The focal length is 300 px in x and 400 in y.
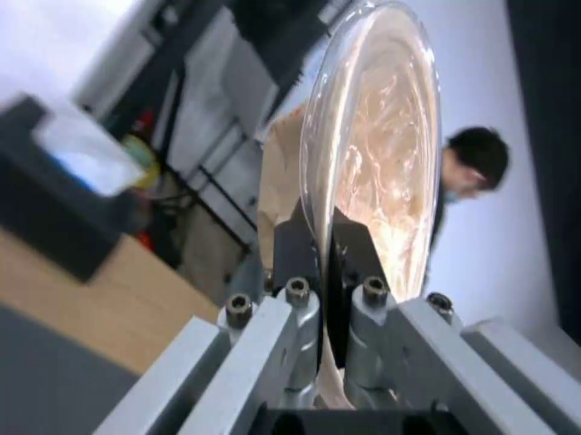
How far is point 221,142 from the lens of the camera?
104.57 inches

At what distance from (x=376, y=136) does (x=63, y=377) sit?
441 mm

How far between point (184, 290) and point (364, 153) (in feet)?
1.965

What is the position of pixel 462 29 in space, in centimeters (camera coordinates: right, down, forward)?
(166.7, -138.7, 281.8)

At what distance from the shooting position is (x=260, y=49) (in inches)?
22.11

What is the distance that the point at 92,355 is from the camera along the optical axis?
420 mm

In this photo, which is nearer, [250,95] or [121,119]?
[121,119]

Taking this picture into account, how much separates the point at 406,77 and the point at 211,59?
2.622 metres

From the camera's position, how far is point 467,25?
2.823 meters

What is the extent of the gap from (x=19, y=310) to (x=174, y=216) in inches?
77.67

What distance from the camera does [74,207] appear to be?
0.413 metres

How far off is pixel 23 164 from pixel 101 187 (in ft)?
0.332

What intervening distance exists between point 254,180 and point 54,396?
2.608 m

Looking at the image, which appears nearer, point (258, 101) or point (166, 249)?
point (258, 101)

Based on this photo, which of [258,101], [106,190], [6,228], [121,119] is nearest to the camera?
[6,228]

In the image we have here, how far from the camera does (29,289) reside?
396 millimetres

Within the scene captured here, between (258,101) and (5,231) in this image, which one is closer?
(5,231)

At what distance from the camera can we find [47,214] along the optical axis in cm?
40.3

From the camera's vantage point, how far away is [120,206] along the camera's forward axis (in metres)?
0.498

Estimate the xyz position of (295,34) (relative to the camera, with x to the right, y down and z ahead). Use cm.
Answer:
(0.9, -25.4, 53.2)

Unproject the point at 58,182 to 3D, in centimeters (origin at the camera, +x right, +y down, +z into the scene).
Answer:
(-33.0, -4.0, 41.2)

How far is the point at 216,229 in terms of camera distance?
293.8 centimetres

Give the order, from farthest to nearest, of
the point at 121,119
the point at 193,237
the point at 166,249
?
the point at 193,237 > the point at 166,249 > the point at 121,119
